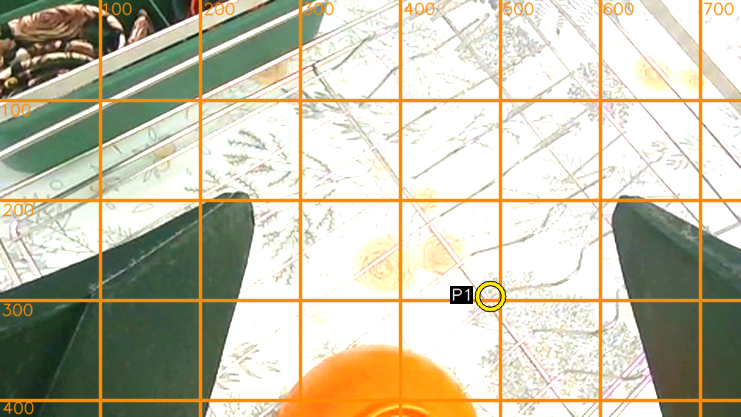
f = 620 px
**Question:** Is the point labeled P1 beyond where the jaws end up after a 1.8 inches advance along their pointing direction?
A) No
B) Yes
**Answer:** B

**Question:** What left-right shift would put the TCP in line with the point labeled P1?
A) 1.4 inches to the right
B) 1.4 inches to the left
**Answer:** A

